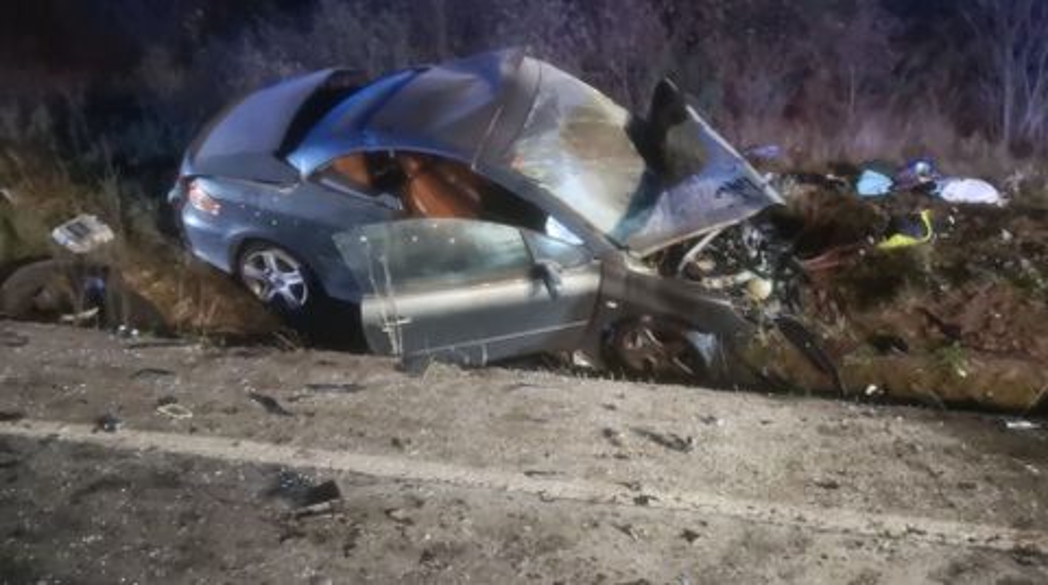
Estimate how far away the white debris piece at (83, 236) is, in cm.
556.1
